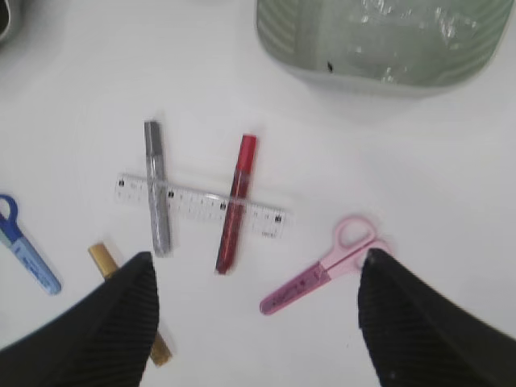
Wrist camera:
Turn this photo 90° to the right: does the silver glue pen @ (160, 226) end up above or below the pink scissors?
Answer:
above
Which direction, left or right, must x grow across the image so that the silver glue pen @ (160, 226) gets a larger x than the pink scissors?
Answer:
left
